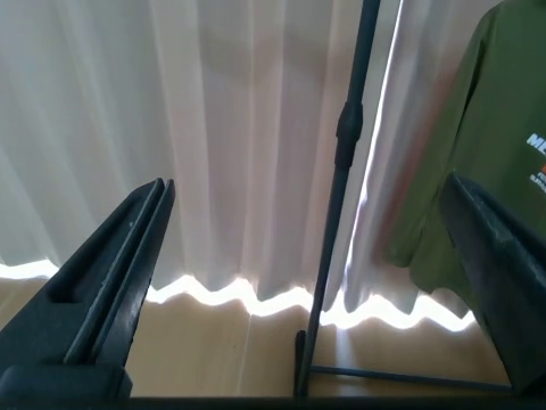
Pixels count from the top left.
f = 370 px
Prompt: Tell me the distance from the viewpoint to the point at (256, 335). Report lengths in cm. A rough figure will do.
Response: 115

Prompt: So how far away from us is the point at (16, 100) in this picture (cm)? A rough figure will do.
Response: 87

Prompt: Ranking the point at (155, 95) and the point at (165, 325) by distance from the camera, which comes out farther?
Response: point at (165, 325)

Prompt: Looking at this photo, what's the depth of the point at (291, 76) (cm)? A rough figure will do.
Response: 78

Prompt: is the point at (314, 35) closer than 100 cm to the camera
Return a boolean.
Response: True

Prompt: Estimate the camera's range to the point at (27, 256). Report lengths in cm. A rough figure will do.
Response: 124

